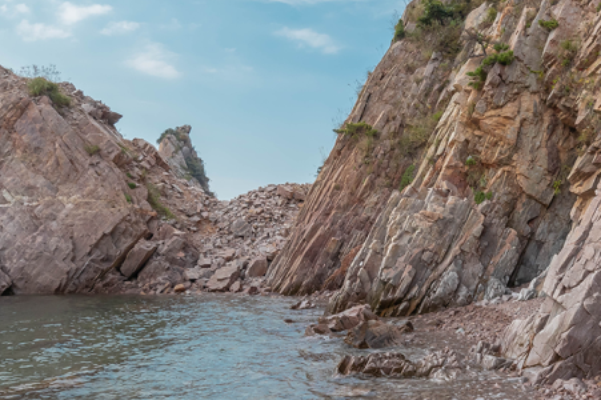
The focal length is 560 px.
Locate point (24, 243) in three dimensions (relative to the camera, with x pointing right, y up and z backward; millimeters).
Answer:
(-14660, -2381, -34234)

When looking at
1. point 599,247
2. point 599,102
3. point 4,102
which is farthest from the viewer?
point 4,102

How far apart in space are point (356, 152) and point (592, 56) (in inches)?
593

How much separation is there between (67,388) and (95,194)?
2409 cm

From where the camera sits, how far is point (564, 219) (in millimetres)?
20880

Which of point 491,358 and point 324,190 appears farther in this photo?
point 324,190

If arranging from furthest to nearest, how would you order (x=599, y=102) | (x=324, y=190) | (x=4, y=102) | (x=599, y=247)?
(x=4, y=102) → (x=324, y=190) → (x=599, y=102) → (x=599, y=247)

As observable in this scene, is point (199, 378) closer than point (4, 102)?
Yes

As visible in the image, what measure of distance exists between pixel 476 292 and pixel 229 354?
31.3 ft

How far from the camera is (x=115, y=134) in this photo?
45278 mm

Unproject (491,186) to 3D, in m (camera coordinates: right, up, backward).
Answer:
(7.73, 0.57, -21.37)

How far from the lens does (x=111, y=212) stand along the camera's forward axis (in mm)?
35556

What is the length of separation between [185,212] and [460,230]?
2688cm

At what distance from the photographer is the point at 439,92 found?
29523mm

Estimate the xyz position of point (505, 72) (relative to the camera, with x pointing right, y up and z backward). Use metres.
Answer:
(8.48, 5.23, -21.71)

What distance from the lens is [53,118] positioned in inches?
1488

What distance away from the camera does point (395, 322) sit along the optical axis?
19.5 metres

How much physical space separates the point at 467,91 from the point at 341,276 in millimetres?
11416

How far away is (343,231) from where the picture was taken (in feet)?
99.1

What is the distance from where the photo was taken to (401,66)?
3173 cm

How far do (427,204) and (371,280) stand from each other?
380 centimetres

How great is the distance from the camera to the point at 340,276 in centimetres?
2888
